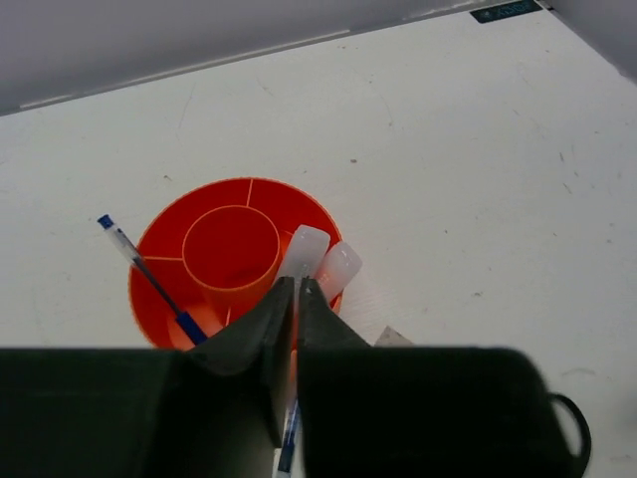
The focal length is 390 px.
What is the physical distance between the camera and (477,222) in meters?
0.39

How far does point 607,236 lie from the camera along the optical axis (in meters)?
0.38

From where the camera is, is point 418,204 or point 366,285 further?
point 418,204

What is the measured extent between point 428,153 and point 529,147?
0.12 m

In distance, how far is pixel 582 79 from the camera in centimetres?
49.6

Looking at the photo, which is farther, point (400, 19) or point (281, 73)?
point (400, 19)

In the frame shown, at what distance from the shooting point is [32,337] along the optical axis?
0.34 m

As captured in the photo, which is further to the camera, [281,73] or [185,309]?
[281,73]

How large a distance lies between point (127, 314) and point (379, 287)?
0.752 feet

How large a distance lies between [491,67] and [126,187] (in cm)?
47.7

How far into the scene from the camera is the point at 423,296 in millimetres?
355

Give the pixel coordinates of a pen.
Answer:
[289, 450]

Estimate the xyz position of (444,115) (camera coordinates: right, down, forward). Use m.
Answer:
(0.160, -0.154, 0.468)

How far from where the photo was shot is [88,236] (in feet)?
1.28

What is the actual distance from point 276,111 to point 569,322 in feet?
1.24

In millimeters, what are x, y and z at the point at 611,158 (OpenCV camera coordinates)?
(336, -94, 432)

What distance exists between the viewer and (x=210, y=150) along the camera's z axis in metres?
0.44

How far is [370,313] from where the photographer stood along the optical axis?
348 mm
